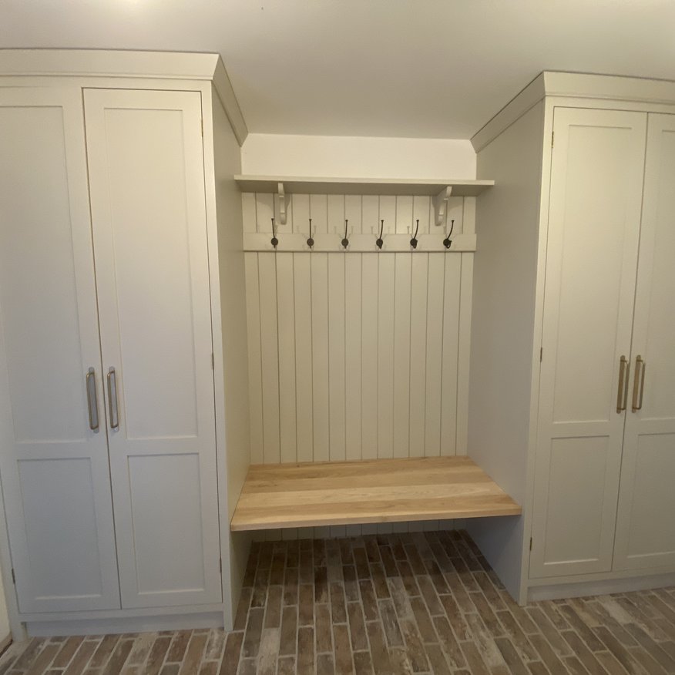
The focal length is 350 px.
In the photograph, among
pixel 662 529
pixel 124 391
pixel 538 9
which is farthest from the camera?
pixel 662 529

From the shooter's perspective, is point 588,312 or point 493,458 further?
point 493,458

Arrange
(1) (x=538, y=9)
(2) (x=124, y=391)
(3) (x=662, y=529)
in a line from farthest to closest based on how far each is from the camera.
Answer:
(3) (x=662, y=529) > (2) (x=124, y=391) > (1) (x=538, y=9)

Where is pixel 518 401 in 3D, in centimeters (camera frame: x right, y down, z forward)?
(89, 31, 170)

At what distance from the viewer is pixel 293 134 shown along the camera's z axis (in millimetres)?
2006

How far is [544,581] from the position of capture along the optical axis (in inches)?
68.3

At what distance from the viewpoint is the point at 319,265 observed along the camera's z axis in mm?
2070

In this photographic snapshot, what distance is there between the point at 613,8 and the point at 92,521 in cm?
275

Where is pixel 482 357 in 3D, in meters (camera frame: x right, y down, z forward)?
(0.86, 0.12, 2.05)

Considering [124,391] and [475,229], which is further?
[475,229]

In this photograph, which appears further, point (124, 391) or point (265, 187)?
point (265, 187)

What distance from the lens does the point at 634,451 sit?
171 centimetres

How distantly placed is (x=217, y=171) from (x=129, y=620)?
81.6 inches

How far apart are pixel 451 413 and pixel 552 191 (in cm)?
136

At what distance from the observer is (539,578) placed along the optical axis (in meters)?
1.73

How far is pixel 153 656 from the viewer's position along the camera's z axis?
59.2 inches

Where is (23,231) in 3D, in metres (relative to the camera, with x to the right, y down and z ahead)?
(-1.25, -0.42, 1.39)

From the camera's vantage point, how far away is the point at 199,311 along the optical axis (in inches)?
57.1

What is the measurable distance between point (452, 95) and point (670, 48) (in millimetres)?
795

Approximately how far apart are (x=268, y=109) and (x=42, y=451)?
1.88 m

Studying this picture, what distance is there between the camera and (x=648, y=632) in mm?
1600

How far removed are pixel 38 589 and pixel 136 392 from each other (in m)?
1.01

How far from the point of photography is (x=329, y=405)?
2.18 m
